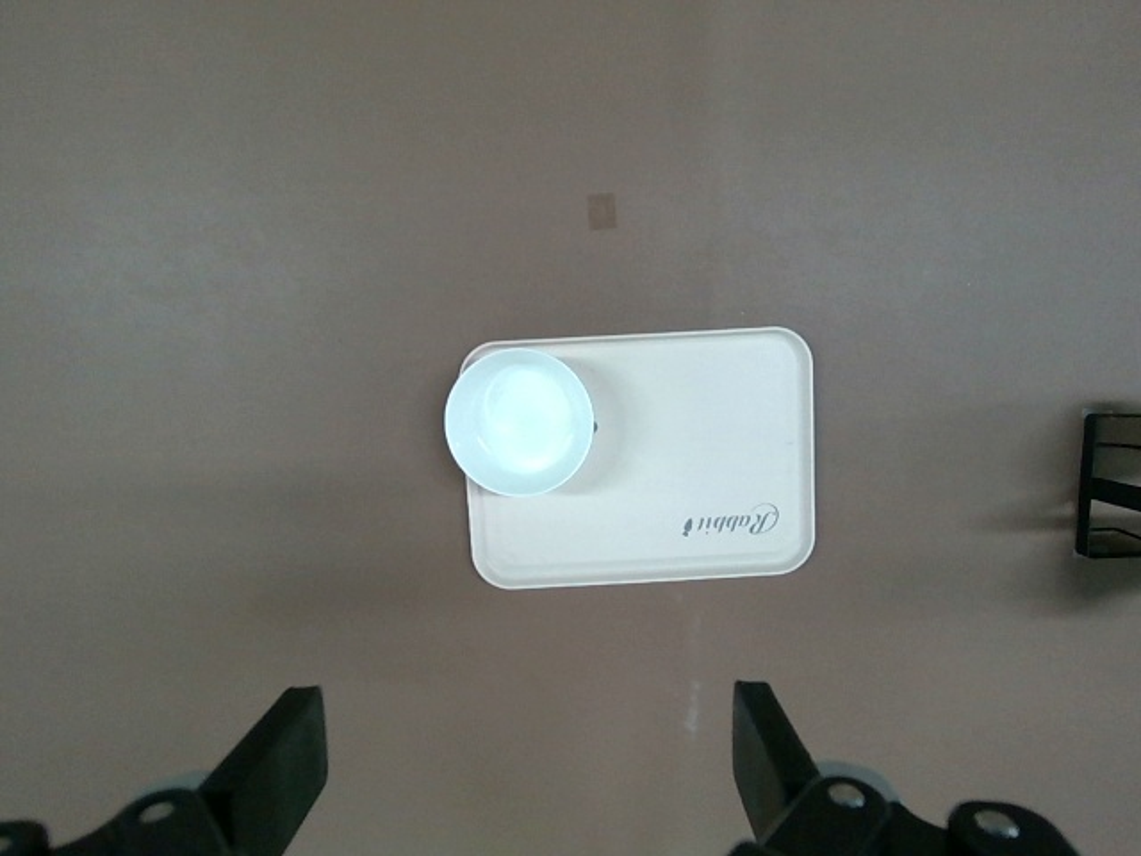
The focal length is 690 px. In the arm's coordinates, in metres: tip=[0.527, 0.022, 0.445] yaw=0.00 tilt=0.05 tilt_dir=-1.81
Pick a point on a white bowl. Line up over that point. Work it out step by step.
White bowl: pixel (517, 414)
Spot straight below the gripper: (569, 443)
Error right in the image ≈ -0.044 m
Error up in the image ≈ 0.024 m
Image right, in the arm's axes = (cos(yaw), sin(yaw)) = (cos(0.00), sin(0.00)) = (1.000, 0.000)
Image up, in the arm's axes = (-sin(yaw), cos(yaw)) = (0.000, 1.000)
Move = error right × image right + error up × image up = -0.044 × (1.000, 0.000) + 0.024 × (0.000, 1.000) = (-0.044, 0.024) m
Target = tip + move = (0.527, 0.022) + (-0.044, 0.024) = (0.483, 0.046) m
Length of the move = √((-0.044)² + 0.024²) = 0.050 m
Already lined up (within 0.02 m)? 0.050 ≥ 0.02, so no
